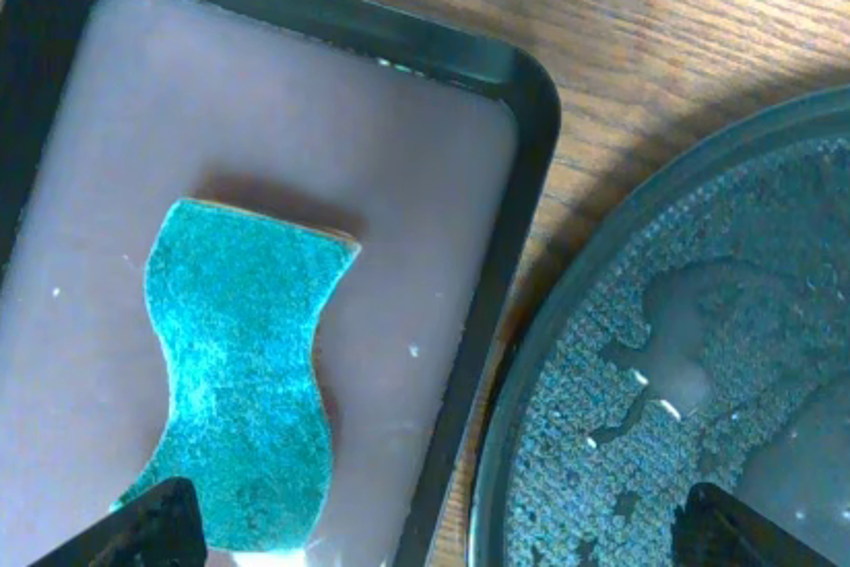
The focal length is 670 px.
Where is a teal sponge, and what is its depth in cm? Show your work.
Location: (246, 372)
Endpoints: (214, 549), (258, 216)
Apparent span = sqrt((258 - 214)**2 + (549 - 216)**2) = 336 px
True span ~ 11.3 cm
Distance from the camera = focal length * true span / apparent span = 670 * 11.3 / 336 = 22.5 cm
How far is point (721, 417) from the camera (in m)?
0.268
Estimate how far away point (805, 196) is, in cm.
27.0
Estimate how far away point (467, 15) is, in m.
0.268
